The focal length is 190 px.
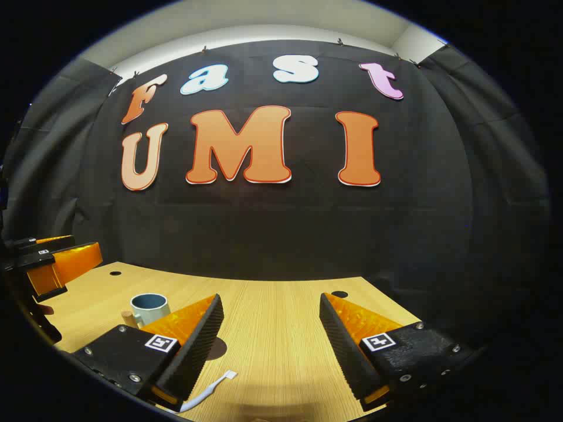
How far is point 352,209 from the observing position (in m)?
0.578

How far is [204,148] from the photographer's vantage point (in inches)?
22.76

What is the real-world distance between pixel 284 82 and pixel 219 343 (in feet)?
2.919

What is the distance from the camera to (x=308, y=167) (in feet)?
1.877

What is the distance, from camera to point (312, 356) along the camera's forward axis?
228mm

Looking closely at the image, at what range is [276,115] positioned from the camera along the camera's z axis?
1.827 ft

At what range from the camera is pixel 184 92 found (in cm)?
56.7

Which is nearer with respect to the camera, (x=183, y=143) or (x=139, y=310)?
(x=139, y=310)

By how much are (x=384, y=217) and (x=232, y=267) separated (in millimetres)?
561

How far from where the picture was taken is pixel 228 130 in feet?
1.864

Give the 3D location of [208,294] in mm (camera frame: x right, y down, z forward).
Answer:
(-212, 279, 475)

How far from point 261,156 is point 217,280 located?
499mm

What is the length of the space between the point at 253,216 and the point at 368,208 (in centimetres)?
37.7

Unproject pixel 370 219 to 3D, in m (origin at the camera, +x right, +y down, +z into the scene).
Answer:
(0.298, 0.030, 0.577)

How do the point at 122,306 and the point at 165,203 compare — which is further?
the point at 165,203

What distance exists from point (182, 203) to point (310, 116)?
560 millimetres

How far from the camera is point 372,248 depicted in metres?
0.587

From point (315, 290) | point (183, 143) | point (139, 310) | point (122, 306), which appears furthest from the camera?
point (183, 143)

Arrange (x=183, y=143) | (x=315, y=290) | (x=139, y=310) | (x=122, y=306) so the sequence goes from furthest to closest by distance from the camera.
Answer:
(x=183, y=143) → (x=315, y=290) → (x=122, y=306) → (x=139, y=310)

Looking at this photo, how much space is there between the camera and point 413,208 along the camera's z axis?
0.564 m

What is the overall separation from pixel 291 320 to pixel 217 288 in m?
0.284

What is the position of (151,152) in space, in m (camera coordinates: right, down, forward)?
(-0.517, -0.278, 0.592)
